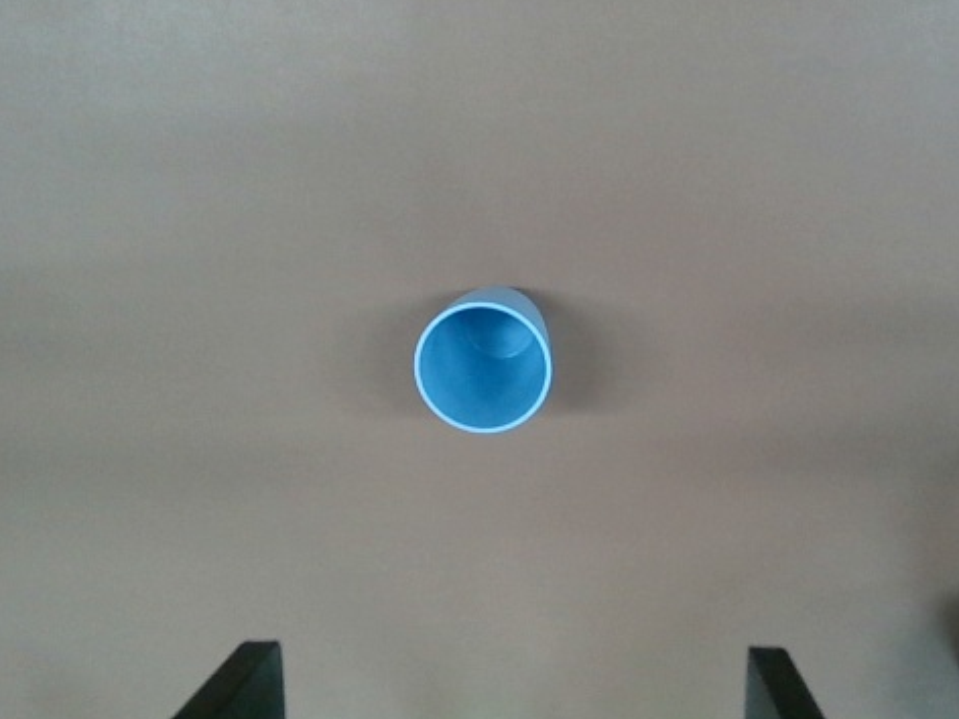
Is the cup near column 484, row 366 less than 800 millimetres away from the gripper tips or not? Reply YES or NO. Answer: YES.
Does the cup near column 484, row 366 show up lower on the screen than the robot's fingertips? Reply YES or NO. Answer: NO.
